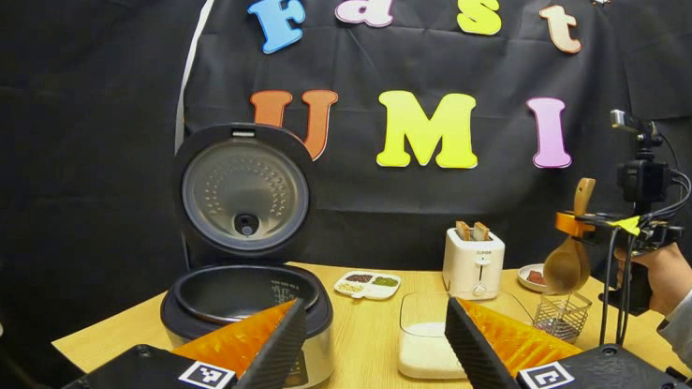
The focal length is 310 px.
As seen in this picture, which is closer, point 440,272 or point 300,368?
point 300,368

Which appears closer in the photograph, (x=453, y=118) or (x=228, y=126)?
(x=228, y=126)

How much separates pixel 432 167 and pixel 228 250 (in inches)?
28.11

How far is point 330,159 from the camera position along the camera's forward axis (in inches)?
38.71

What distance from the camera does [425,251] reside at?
962mm

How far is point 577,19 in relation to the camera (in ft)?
2.446

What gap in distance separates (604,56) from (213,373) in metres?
1.388

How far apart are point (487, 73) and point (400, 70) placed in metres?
0.311

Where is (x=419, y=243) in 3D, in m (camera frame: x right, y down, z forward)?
(0.239, 0.187, 0.964)

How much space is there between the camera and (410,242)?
968 mm

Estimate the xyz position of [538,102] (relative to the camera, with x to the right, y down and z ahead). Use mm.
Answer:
(668, -362, 843)

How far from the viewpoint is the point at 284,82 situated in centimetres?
98.3

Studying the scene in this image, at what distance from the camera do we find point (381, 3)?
908 mm

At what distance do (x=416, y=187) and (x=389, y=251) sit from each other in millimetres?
261

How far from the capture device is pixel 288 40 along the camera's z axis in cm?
96.5

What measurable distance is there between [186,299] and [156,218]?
0.796m

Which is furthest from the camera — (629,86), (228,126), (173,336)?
(629,86)

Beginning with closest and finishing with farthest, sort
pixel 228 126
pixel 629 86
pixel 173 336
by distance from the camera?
pixel 173 336 < pixel 228 126 < pixel 629 86

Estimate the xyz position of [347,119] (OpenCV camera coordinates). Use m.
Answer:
(0.002, -0.281, 0.965)

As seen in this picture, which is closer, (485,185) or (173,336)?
(173,336)

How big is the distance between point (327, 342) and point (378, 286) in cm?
43.1

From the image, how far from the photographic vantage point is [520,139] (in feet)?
2.874

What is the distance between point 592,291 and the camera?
0.528 metres
